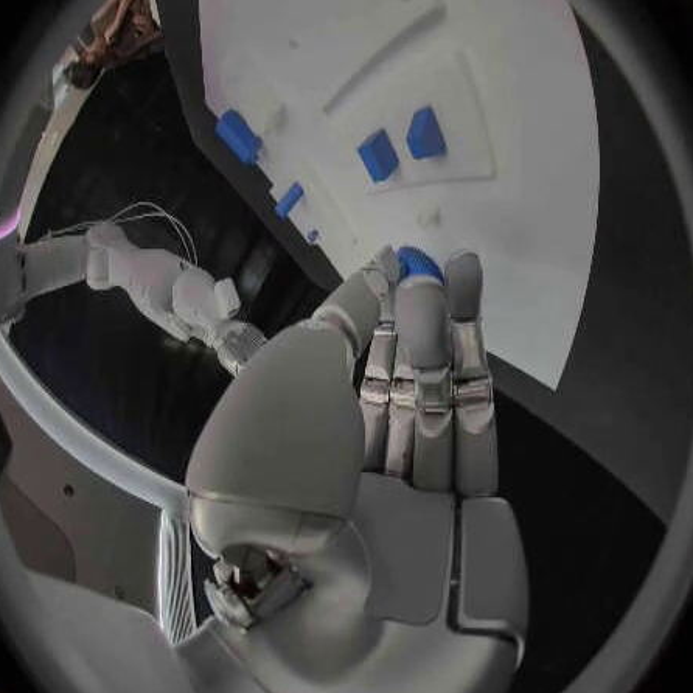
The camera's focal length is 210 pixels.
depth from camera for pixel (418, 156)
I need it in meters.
The camera is 0.08m from pixel (418, 156).

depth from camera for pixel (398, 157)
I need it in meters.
The camera is 0.11m from pixel (398, 157).

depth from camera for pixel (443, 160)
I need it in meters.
The camera is 0.09m from pixel (443, 160).

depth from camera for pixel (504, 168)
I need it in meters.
The camera is 0.07m from pixel (504, 168).

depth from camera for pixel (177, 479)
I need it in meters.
The camera is 1.38m from pixel (177, 479).

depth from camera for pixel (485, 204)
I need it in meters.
The camera is 0.09m from pixel (485, 204).

